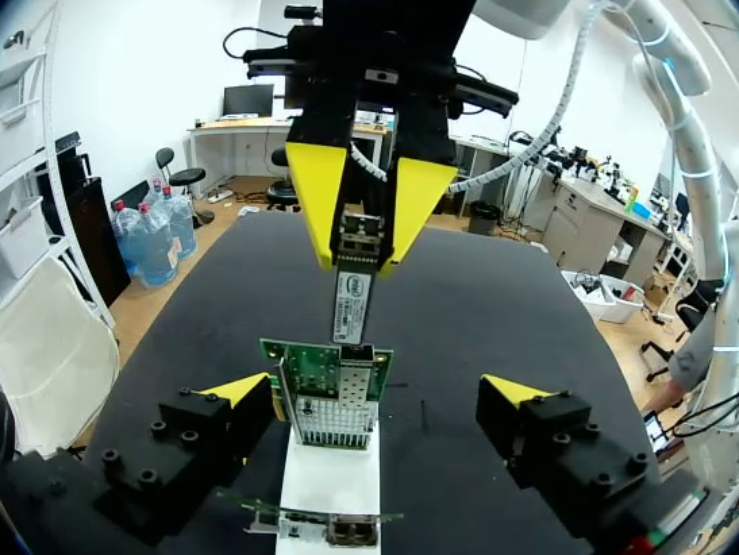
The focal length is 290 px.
Say whether the spot at pixel (x=220, y=187) sits closer to the lens than the spot at pixel (x=330, y=196) does. Reply YES or NO.
NO

I need the actual distance from the spot at pixel (x=462, y=345) to the spot at pixel (x=220, y=187), not the on-screen one. No need to be exact.
312 centimetres

Distance of the spot at pixel (x=245, y=101) from the lens? No need to be exact.
240 centimetres

